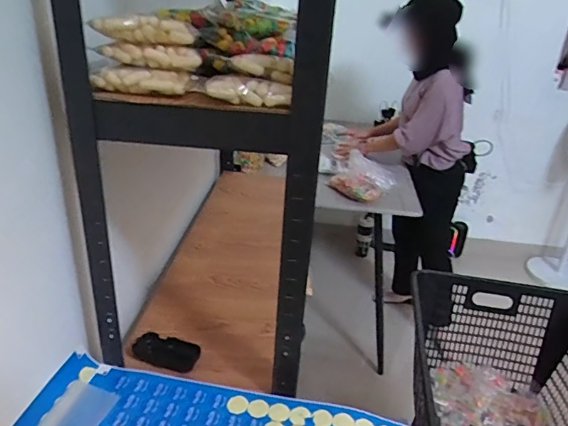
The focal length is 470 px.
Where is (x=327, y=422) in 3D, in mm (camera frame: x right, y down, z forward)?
(58, 283, 634)

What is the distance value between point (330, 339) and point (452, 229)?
91.3cm

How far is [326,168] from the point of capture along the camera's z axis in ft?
5.822

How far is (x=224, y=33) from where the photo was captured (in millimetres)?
592

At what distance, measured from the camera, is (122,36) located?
53.2 centimetres

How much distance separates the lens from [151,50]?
1.771 ft

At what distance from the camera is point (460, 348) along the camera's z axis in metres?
1.192

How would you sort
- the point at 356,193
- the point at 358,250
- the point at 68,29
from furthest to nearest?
the point at 358,250
the point at 356,193
the point at 68,29

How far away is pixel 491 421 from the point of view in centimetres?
109.0

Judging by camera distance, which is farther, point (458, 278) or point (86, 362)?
point (458, 278)

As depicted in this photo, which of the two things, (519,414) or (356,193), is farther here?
(356,193)

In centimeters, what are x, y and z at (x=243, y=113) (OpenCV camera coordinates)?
(-4.6, -11.4, 53.8)

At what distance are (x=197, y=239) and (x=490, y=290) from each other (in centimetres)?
71.5

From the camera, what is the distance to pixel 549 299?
43.53 inches

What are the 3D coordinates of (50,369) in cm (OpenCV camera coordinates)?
(-32.7, 21.8, 65.6)

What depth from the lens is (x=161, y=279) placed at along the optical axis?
100.0 cm

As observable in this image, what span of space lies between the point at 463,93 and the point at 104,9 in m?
1.288

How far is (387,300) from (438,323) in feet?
3.105

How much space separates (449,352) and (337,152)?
92.7 centimetres

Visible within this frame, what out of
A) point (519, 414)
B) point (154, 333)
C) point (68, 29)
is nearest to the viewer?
point (68, 29)

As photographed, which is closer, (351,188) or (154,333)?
(154,333)

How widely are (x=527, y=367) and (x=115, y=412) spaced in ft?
3.249

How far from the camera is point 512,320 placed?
1148mm
